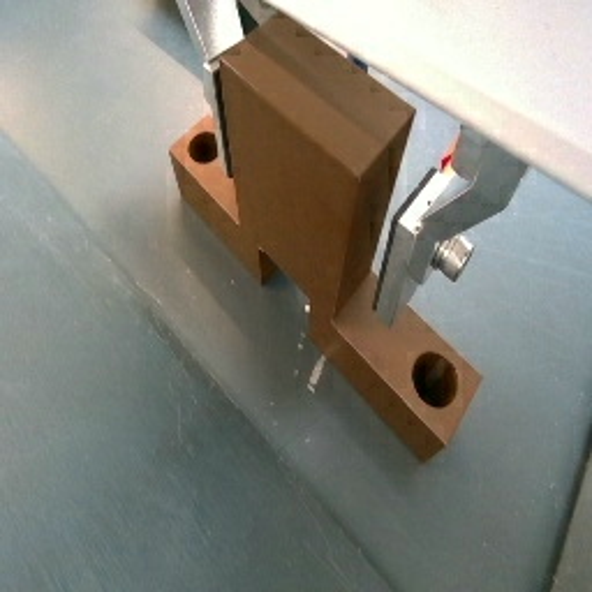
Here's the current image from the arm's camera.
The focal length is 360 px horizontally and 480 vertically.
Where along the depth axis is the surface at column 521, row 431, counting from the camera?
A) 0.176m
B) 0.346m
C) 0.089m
A

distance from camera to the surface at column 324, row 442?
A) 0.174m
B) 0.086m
A

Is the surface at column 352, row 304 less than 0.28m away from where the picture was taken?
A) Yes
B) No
A

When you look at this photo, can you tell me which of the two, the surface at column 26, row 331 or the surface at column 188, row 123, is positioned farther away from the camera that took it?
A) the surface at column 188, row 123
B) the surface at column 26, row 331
A

